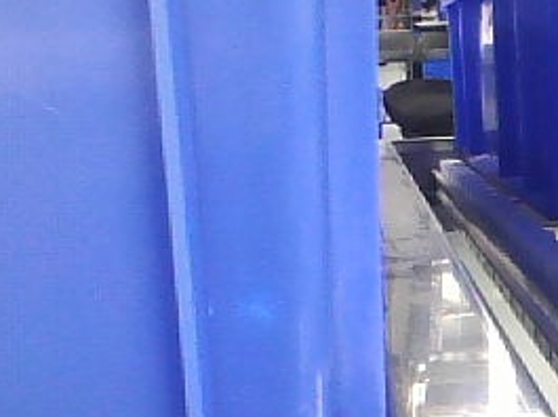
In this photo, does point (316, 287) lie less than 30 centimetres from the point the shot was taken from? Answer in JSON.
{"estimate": true}
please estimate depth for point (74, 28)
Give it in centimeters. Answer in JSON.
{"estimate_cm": 19.0}
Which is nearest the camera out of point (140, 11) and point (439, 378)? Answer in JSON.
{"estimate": "point (140, 11)"}
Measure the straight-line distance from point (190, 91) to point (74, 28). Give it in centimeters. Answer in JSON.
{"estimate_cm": 2.4}
